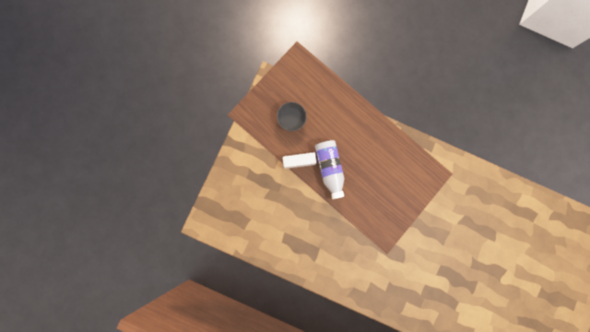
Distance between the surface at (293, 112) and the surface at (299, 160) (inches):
5
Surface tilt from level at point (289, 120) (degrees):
0
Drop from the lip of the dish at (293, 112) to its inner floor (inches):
1
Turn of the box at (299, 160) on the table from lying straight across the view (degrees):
8
